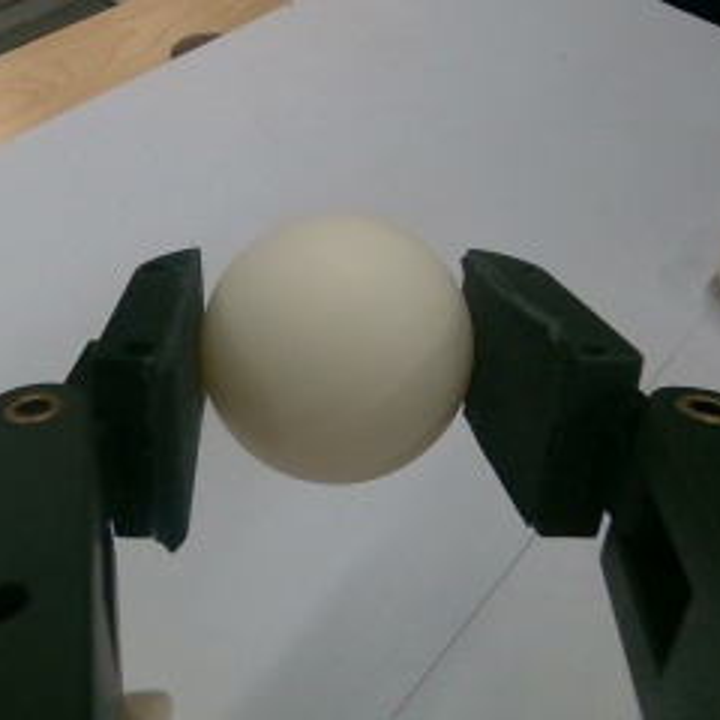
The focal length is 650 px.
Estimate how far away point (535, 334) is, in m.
0.088
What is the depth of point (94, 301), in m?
0.269
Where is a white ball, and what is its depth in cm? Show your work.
Pixel: (337, 328)
Endpoints: (205, 349), (472, 349)
Span in the image = 472 - 205 = 267 px
True span ~ 4.3 cm
Depth = focal length * true span / span in the image = 650 * 4.3 / 267 = 10.5 cm
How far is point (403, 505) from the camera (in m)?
0.227
